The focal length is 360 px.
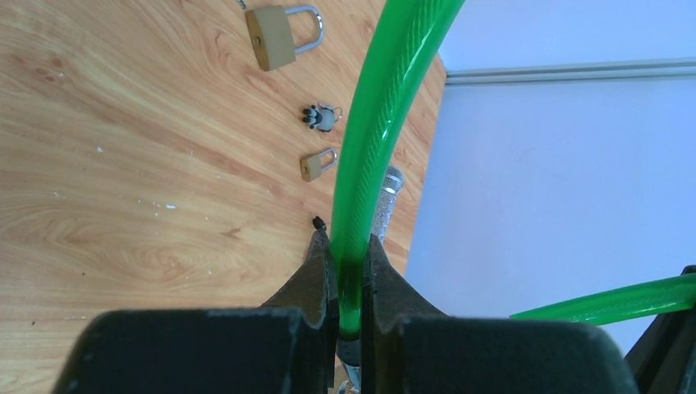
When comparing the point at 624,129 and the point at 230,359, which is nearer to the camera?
the point at 230,359

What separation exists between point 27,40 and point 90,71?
0.110ft

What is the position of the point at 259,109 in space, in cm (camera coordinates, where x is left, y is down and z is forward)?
(10.0, -9.6, 37.3)

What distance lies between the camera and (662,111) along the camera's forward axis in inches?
27.57

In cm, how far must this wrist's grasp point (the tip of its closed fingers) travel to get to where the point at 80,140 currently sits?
21.4

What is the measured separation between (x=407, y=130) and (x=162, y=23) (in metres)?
0.51

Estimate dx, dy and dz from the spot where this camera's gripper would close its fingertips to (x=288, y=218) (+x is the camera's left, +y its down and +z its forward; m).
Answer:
(0.079, 0.005, 0.285)

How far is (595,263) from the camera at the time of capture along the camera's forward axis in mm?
686

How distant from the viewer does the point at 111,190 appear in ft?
0.85

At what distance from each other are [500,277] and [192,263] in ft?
2.11

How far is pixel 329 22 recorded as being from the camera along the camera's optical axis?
1.500 ft

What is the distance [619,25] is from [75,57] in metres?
0.83

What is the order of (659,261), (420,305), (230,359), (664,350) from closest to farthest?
(230,359) → (420,305) → (664,350) → (659,261)

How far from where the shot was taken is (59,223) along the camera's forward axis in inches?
9.24

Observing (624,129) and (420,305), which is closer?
(420,305)

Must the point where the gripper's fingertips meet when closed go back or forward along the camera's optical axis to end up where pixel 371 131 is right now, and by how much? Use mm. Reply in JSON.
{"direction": "back", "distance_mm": 67}

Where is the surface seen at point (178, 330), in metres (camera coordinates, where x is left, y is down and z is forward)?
(0.016, 0.012, 0.033)

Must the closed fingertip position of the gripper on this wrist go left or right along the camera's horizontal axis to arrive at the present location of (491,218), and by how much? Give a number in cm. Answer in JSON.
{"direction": "right", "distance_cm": 31.0}

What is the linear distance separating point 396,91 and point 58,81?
25.5cm

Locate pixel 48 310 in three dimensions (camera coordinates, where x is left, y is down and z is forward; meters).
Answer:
(0.205, 0.074, 0.235)

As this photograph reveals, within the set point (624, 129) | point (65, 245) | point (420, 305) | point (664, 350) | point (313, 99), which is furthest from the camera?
point (624, 129)

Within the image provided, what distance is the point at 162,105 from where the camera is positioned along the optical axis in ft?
0.94

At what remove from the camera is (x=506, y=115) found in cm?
84.6

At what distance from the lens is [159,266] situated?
299 millimetres

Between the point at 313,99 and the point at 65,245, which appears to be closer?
the point at 65,245

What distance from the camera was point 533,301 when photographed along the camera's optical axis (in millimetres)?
719

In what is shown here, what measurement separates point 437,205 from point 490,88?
32.4cm
